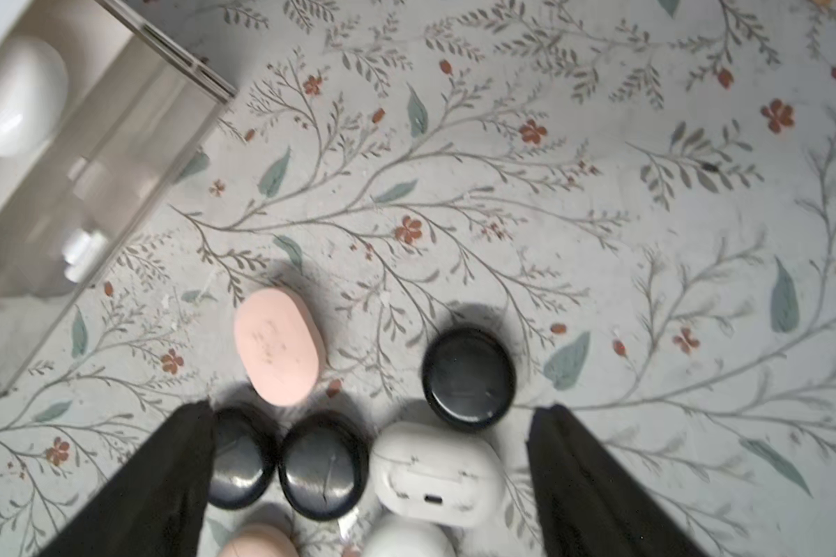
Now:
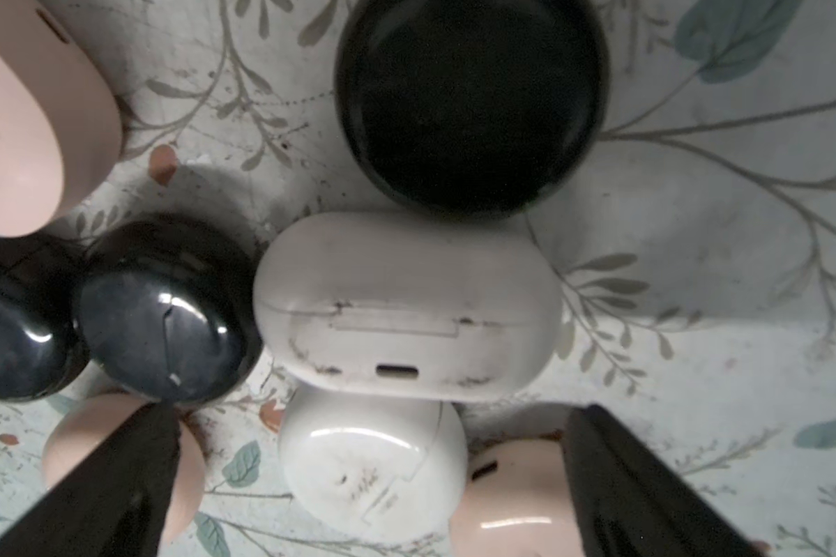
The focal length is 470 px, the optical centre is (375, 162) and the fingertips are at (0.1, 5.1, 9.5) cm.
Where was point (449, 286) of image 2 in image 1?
[458, 457]
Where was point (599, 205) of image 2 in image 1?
[517, 440]
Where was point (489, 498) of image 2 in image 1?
out of view
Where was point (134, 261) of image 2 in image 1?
[322, 428]
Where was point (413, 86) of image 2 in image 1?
[451, 371]
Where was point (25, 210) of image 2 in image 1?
[292, 394]
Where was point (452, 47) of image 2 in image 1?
[464, 359]
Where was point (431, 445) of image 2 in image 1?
out of view
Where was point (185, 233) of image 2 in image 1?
[342, 420]
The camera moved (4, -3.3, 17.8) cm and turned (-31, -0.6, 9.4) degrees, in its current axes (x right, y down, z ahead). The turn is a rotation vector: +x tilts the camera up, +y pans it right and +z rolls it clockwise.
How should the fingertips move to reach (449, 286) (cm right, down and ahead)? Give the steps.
Match in image 1: (458, 457)
Lens distortion: small, but non-square pixels can throw off triangulation
Estimated depth ~ 9.4 cm
Right of the camera ~ 1.5 cm
Down from the camera ~ 2.3 cm
Offset = (right, down, depth) - fingertips = (1.5, 2.3, 9.4) - (0.1, 5.1, 9.5) = (1.4, -2.8, -0.1) cm
Between the fingers? no
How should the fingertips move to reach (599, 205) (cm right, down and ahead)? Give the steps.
Match in image 1: (517, 440)
Lens distortion: small
With the camera's turn undone = (517, 440) rotated by (31, 0.6, -9.4) degrees = (522, 137)
Disparity in x = 522 - 599 = -77 px
Pixels from centre = 522 - 375 = 147 px
Depth = (focal length * move right - pixels from centre * move ahead) / disparity = (470 * 4 - 147 * 17.8) / (-77) = (1880 - 2616.6) / (-77) = -736.6 / (-77) = 9.6 cm
Right of the camera = (x - centre x) * depth / focal length = (599 - 375) * 9.6 / 470 = 4.6 cm
Down from the camera = (y - centre y) * depth / focal length = (205 - 162) * 9.6 / 470 = 0.9 cm
Offset = (right, down, depth) - fingertips = (4.6, 0.9, 9.6) - (0.1, 5.1, 9.5) = (4.5, -4.2, 0.1) cm
Between the fingers? no
